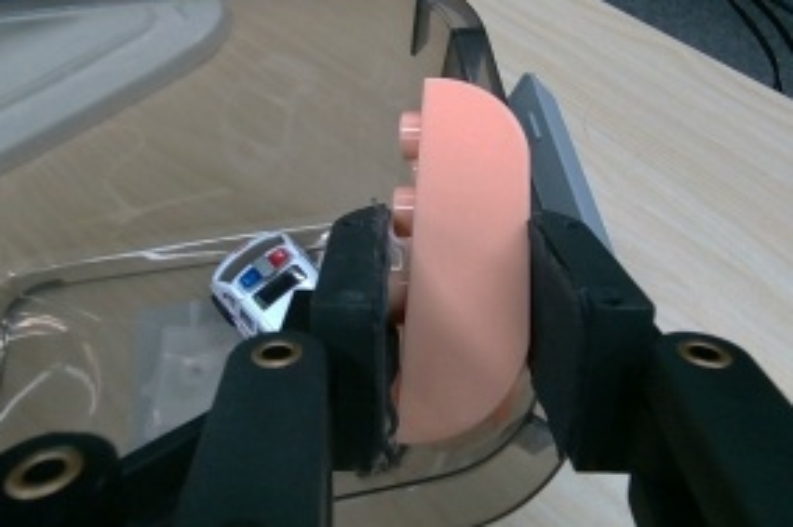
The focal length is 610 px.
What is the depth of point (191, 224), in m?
0.290
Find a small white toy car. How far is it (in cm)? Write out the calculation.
Position in the image: (269, 269)
Opposite edges: (227, 319), (298, 248)
Size in the image = √((298 - 227)² + (319 - 248)²) = 100 px
Actual size ≈ 4.1 cm
Depth = focal length × actual size / size in the image = 610 × 4.1 / 100 = 25.0 cm
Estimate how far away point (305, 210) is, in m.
0.290
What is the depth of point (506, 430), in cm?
9.4
